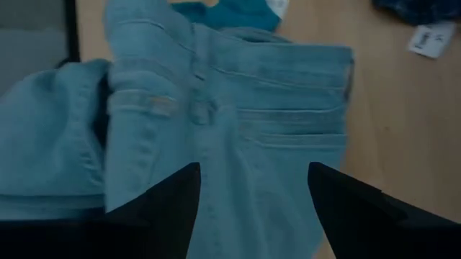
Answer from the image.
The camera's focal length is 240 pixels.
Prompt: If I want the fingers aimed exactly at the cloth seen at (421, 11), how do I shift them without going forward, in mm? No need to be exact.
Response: 225 to the right, 93 up

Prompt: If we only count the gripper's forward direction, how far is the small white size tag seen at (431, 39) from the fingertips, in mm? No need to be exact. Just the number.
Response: 224

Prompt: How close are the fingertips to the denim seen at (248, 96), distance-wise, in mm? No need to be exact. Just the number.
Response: 139

